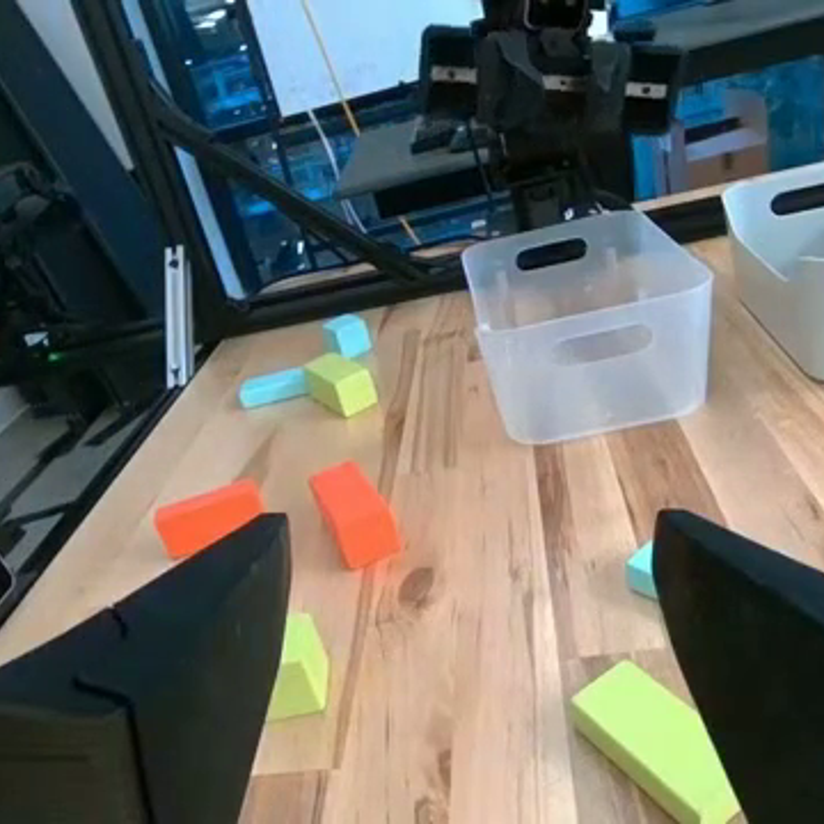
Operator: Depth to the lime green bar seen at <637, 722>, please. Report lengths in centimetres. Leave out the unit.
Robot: 26.0
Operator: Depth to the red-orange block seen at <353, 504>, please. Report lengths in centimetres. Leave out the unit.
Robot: 40.4
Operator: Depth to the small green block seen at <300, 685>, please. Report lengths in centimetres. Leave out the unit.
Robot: 31.2
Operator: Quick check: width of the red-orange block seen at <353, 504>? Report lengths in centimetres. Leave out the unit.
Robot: 3.2
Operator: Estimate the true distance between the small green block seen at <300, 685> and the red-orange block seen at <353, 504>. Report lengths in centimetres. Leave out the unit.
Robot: 11.4
